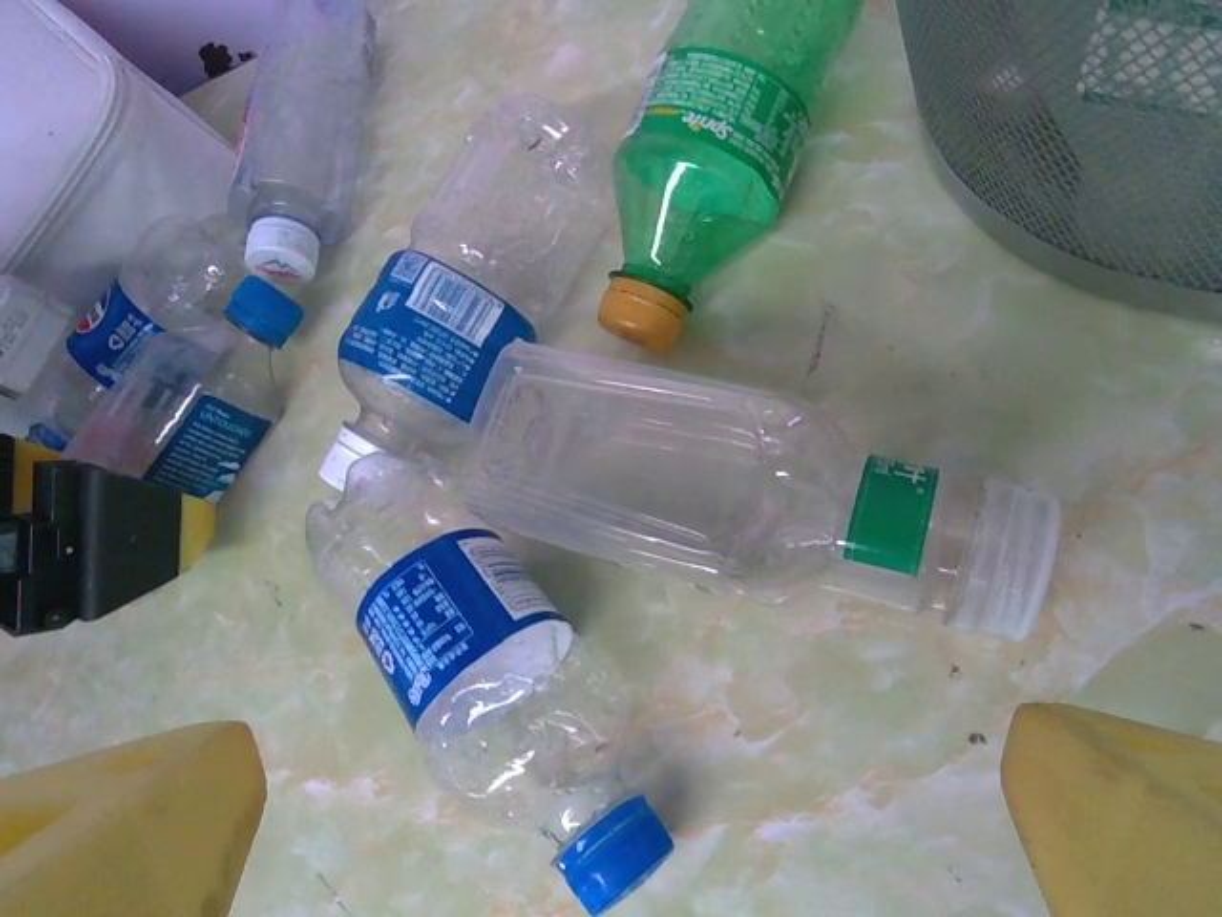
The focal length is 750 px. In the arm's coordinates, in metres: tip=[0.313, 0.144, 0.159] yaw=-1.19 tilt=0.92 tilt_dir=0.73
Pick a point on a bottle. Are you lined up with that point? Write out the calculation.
Bottle: pixel (516, 715)
Going straight down, the gripper lands at: (839, 762)
Gap right in the image ≈ -0.076 m
Gap up in the image ≈ 0.014 m
Image right, in the arm's axes = (cos(yaw), sin(yaw)) = (cos(-1.19), sin(-1.19)) = (0.372, -0.928)
Image up, in the arm's axes = (-sin(yaw), cos(yaw)) = (0.928, 0.372)
Move = gap right · image right + gap up · image up = -0.076 · (0.372, -0.928) + 0.014 · (0.928, 0.372) = (-0.015, 0.076) m
Goal = tip + move = (0.313, 0.144) + (-0.015, 0.076) = (0.298, 0.220) m
Distance to move = √((-0.015)² + 0.076²) = 0.077 m
Lined up (within 0.02 m)? 0.077 ≥ 0.02, so no
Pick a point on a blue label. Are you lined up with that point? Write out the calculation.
Blue label: pixel (426, 329)
Going straight down, the gripper lands at: (839, 762)
Gap right in the image ≈ -0.109 m
Gap up in the image ≈ 0.142 m
Image right, in the arm's axes = (cos(yaw), sin(yaw)) = (cos(-1.19), sin(-1.19)) = (0.372, -0.928)
Image up, in the arm's axes = (-sin(yaw), cos(yaw)) = (0.928, 0.372)
Move = gap right · image right + gap up · image up = -0.109 · (0.372, -0.928) + 0.142 · (0.928, 0.372) = (0.091, 0.154) m
Goal = tip + move = (0.313, 0.144) + (0.091, 0.154) = (0.404, 0.298) m
Distance to move = √(0.091² + 0.154²) = 0.179 m
Lined up (within 0.02 m)? 0.179 ≥ 0.02, so no
